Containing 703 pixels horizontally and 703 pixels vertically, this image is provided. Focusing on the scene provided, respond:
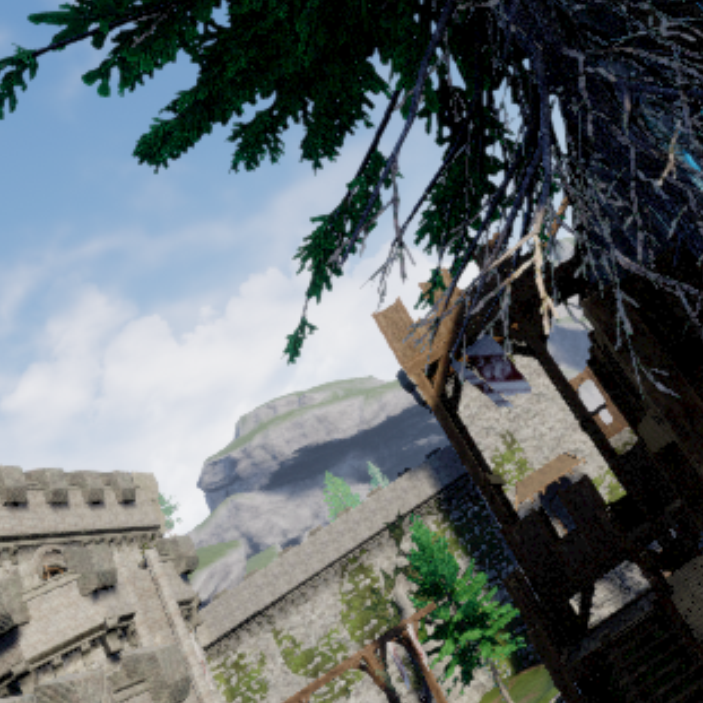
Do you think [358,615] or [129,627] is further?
[358,615]

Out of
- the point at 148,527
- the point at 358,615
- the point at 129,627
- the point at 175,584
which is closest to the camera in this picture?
the point at 129,627

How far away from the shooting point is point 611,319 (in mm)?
6061

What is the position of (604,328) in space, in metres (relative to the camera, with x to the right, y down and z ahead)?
(2.22, -0.21, 6.07)

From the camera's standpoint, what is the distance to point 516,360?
5705 cm

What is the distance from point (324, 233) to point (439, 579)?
39.0 metres

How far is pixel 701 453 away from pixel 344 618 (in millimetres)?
58627

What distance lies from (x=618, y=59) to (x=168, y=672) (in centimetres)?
2837

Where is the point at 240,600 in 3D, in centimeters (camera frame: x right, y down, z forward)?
(-784, 1870, 6348)

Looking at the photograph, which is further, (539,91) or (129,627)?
(129,627)

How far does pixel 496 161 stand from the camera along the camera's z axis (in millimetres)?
4875

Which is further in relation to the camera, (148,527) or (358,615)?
(358,615)

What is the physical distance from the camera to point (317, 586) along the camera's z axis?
62.2 metres

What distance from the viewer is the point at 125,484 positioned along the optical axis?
48.1 m

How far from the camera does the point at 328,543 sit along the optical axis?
6200 cm

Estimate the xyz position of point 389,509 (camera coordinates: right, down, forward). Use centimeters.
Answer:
(366, 1200, 6084)

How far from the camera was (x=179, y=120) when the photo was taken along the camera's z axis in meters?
4.81

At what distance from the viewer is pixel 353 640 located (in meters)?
60.5

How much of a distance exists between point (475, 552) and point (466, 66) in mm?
57601

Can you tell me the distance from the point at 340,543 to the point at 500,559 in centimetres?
1275

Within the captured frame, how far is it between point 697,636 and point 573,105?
11.2 meters

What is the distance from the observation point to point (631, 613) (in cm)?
1848

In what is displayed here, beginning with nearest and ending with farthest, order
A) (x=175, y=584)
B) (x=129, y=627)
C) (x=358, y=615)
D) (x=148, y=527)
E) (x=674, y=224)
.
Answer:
(x=674, y=224), (x=129, y=627), (x=175, y=584), (x=148, y=527), (x=358, y=615)
